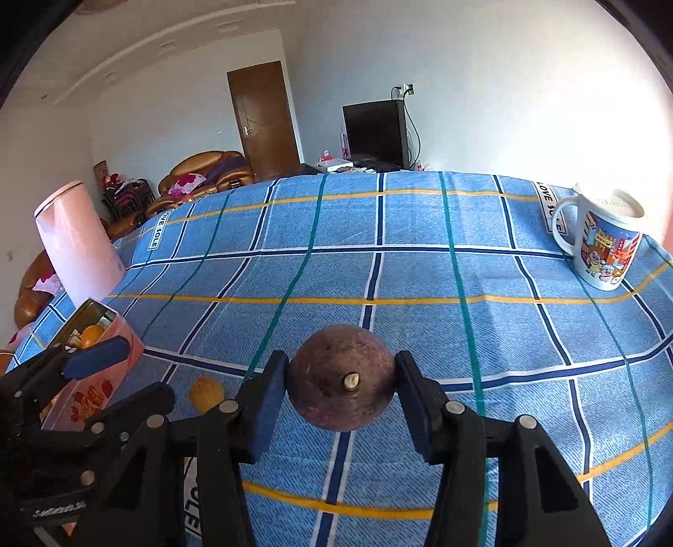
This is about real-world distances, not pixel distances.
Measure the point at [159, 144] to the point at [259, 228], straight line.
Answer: The point at [159, 144] and the point at [259, 228] sit about 4292 mm from each other.
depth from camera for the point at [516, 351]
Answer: Seen from the camera, the point at [516, 351] lies at a depth of 148 mm.
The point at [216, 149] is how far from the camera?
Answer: The distance from the camera to the point at [216, 149] comes out to 3339 mm.
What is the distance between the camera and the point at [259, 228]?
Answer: The camera sees the point at [259, 228] at a depth of 320 mm.
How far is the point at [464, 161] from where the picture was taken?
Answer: The camera depth at the point at [464, 161] is 1123 mm.
